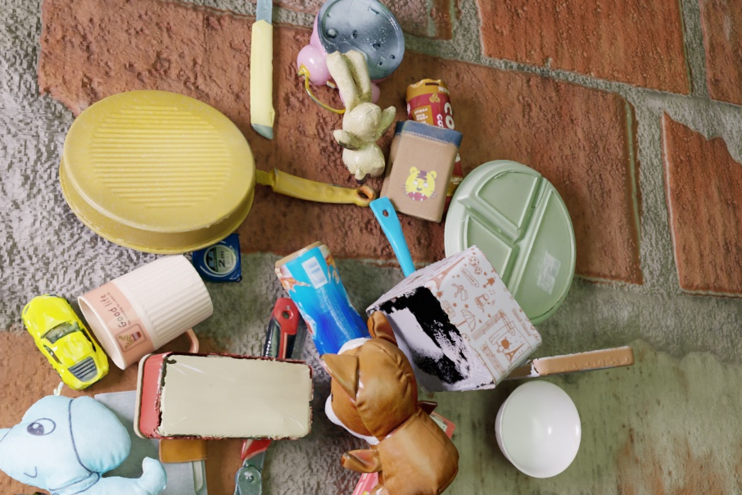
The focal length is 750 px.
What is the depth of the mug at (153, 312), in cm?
77.7
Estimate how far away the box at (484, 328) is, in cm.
83.6
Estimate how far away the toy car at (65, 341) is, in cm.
75.7
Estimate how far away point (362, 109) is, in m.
0.87
